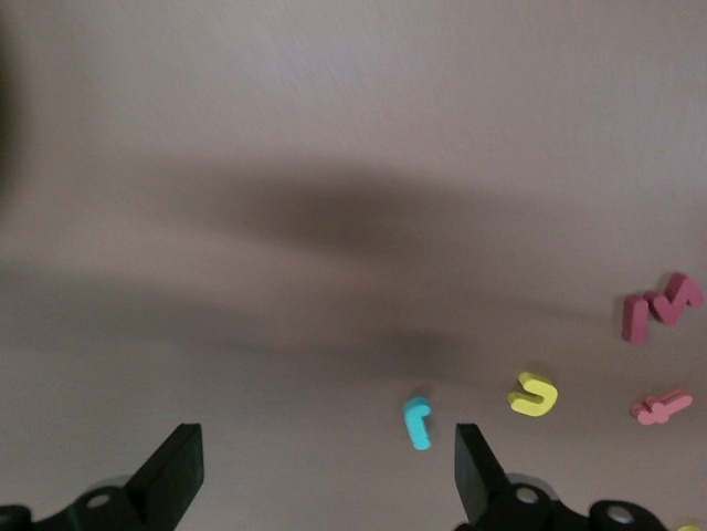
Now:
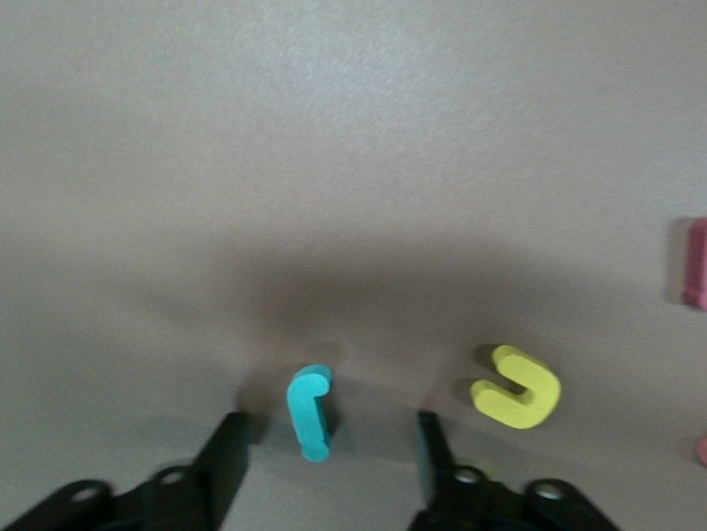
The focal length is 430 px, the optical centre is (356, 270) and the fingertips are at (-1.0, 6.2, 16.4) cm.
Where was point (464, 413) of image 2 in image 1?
[503, 410]
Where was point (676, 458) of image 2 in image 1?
[620, 415]
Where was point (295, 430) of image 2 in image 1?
[409, 433]
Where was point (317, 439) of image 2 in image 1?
[423, 437]
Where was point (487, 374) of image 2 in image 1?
[516, 388]
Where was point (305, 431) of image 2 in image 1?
[416, 434]
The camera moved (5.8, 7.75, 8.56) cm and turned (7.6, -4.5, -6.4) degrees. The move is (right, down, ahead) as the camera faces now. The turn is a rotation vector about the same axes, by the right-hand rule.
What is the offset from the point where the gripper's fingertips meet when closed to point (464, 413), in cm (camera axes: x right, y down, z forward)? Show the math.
In image 1: (503, 410)
Lens distortion: small
Corrected for the turn = (503, 410) rotated by (-7.6, 4.5, 6.4) degrees = (530, 501)
Parallax in y = 501 - 413 = 88 px
Pixels from centre = 501 - 270 = 231 px
Depth = (focal length * move down - pixels from centre * move ahead) / parallax = (430 * 7.75 - 231 * 8.56) / 88 = (3332.5 - 1977.36) / 88 = 1355.14 / 88 = 15.4 cm
Right of the camera = (x - centre x) * depth / focal length = (464 - 356) * 15.4 / 430 = 3.9 cm
Down from the camera = (y - centre y) * depth / focal length = (413 - 270) * 15.4 / 430 = 5.1 cm
Offset = (right, down, depth) - fingertips = (3.9, 5.1, 15.4) - (-1.0, 6.2, 16.4) = (4.9, -1.1, -1.0) cm
Between the fingers? maybe
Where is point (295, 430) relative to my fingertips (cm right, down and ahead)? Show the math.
In image 1: (409, 433)
Lens distortion: small
Corrected for the turn = (409, 433) rotated by (-7.6, 4.5, 6.4) degrees = (425, 512)
Parallax in x = 425 - 295 = 130 px
Pixels from centre = 425 - 356 = 69 px
Depth = (focal length * move right - pixels from centre * move ahead) / parallax = (430 * 5.8 - 69 * 8.56) / 130 = (2494 - 590.64) / 130 = 1903.36 / 130 = 14.6 cm
Right of the camera = (x - centre x) * depth / focal length = (295 - 356) * 14.6 / 430 = -2.1 cm
Down from the camera = (y - centre y) * depth / focal length = (430 - 270) * 14.6 / 430 = 5.4 cm
Offset = (right, down, depth) - fingertips = (-2.1, 5.4, 14.6) - (-1.0, 6.2, 16.4) = (-1.1, -0.8, -1.8) cm
Between the fingers? yes
